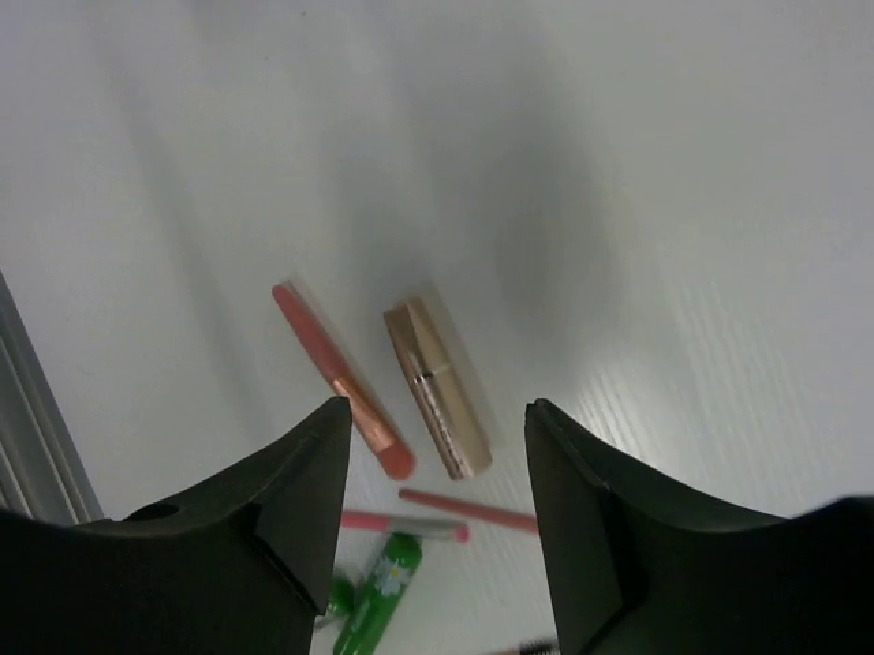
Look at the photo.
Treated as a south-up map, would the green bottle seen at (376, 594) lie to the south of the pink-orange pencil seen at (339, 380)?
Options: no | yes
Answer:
no
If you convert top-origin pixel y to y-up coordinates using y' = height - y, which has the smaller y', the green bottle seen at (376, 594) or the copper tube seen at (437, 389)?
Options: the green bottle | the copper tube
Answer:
the green bottle
